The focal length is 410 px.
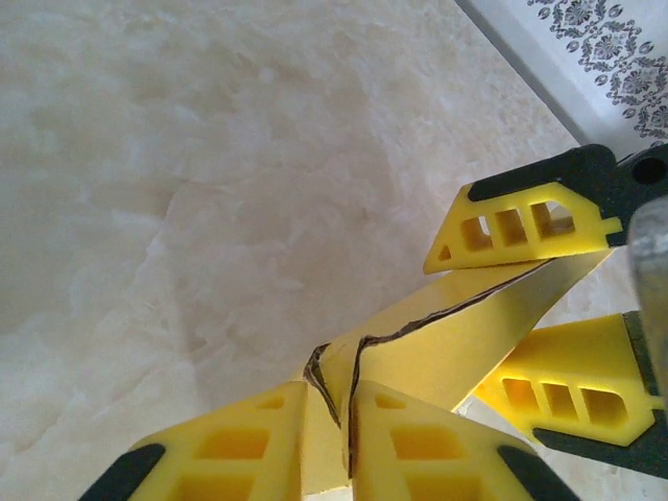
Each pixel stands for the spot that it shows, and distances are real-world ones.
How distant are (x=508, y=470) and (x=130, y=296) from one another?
196 mm

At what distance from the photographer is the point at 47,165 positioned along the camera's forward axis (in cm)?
21.3

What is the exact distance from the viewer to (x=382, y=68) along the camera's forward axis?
0.392 m

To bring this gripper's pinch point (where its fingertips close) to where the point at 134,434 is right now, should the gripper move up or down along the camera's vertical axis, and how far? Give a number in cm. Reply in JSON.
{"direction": "down", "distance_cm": 4.8}

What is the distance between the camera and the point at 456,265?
135 millimetres

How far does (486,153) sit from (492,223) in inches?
13.16

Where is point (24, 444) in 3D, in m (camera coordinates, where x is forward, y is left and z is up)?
(0.167, 0.124, -0.078)

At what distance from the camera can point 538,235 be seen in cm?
11.3

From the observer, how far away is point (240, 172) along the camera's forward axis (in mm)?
268

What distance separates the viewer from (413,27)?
0.451 metres

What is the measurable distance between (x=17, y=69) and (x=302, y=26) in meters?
0.223

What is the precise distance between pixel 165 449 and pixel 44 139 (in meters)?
0.219

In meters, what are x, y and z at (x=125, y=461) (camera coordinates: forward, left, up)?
(0.059, 0.029, -0.030)

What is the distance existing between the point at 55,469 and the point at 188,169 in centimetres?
16.6

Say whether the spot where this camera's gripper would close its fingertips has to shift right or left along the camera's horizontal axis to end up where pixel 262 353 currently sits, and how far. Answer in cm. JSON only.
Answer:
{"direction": "left", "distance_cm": 3.7}

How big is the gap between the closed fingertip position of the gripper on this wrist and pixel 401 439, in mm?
27

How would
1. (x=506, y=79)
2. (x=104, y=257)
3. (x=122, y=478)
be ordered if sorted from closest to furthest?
1. (x=122, y=478)
2. (x=104, y=257)
3. (x=506, y=79)

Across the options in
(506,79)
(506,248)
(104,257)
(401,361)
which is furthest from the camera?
(506,79)

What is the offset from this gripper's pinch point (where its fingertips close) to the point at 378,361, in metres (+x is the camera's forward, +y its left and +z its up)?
(0.004, -0.011, 0.009)

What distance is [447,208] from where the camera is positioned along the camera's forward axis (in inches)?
14.03

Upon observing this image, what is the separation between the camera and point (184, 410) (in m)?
0.200

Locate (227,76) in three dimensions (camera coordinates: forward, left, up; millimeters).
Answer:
(294, 72, 128)

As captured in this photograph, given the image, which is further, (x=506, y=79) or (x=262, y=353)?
(x=506, y=79)

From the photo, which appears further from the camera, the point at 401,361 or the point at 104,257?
the point at 104,257

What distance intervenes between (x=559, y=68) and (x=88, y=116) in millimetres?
599

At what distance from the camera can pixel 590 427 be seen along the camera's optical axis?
11.1 centimetres

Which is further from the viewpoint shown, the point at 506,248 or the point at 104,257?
the point at 104,257
